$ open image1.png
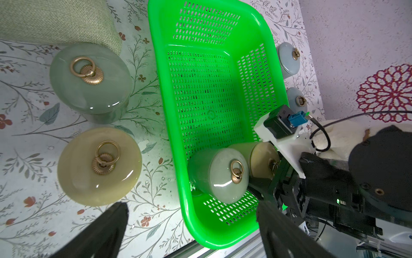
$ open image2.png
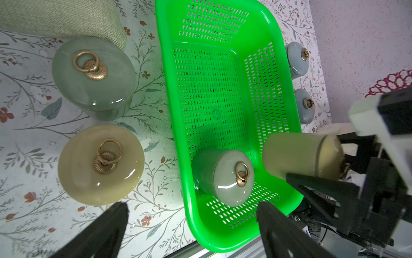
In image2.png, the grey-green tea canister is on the left.
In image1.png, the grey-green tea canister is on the left.
